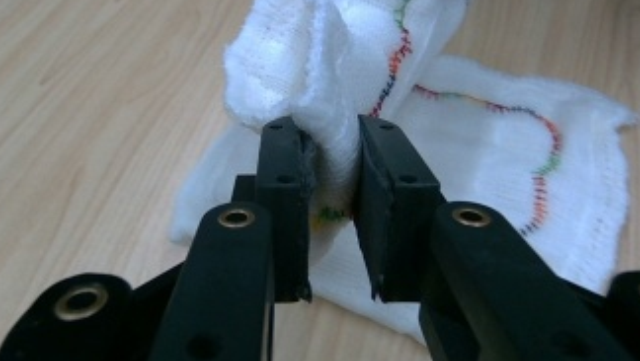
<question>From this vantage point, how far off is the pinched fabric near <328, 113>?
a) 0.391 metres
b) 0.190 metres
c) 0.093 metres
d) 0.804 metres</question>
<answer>c</answer>
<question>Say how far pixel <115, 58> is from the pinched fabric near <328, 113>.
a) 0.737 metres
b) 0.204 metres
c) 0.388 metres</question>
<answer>b</answer>
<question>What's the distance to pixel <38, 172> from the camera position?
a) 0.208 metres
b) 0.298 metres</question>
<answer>a</answer>
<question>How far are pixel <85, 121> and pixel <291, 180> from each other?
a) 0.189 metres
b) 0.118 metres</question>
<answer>a</answer>
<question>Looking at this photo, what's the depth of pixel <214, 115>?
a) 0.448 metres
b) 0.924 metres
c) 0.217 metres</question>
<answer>c</answer>
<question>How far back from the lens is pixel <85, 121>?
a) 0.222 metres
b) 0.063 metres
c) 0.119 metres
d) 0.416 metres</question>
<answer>a</answer>
